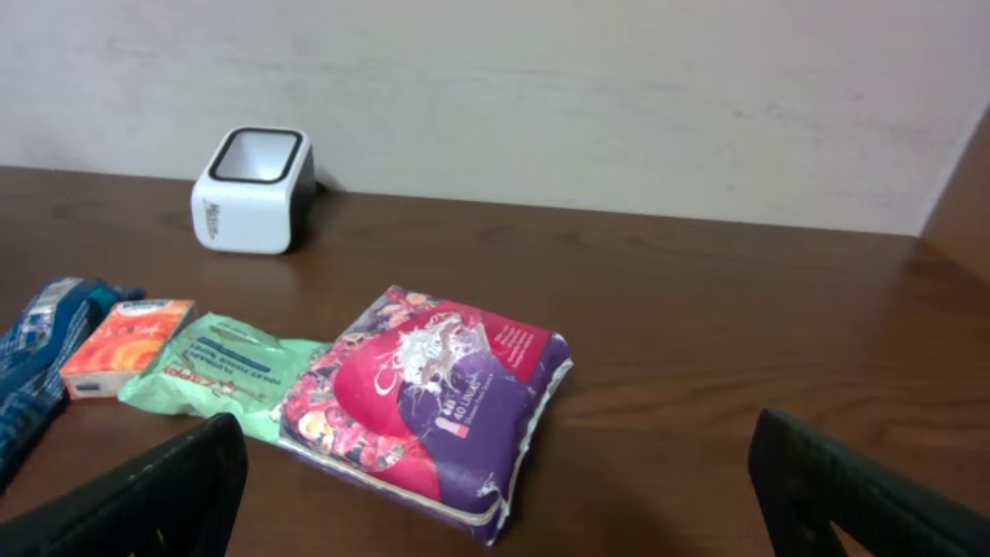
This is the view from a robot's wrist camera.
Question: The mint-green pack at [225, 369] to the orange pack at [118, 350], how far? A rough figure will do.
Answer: About 7 cm.

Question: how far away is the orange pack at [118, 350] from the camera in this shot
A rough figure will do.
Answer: It's 30 cm away.

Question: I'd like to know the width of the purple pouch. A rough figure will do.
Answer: Approximately 12 cm.

